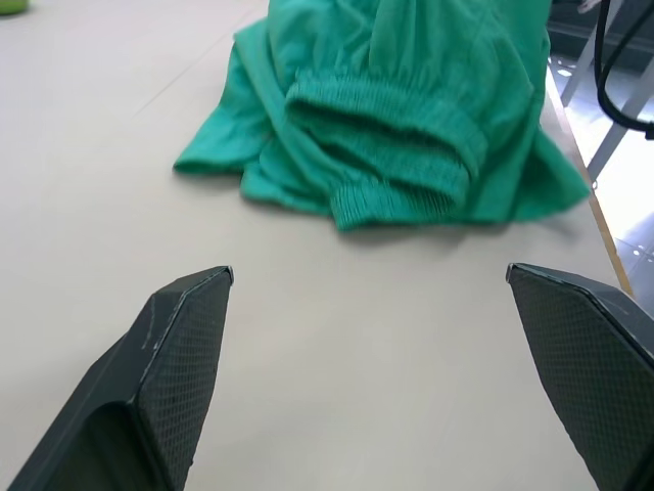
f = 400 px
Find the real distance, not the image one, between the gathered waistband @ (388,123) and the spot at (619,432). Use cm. roughly 21.6 centimetres
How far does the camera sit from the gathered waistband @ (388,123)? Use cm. Maybe 25.1 centimetres.
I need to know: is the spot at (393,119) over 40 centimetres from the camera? Nope.
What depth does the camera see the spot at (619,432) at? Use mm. About 63 millimetres.
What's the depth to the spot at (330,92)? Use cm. Looks like 25.6 centimetres.
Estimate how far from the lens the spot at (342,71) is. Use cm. Its depth is about 27.1 centimetres.
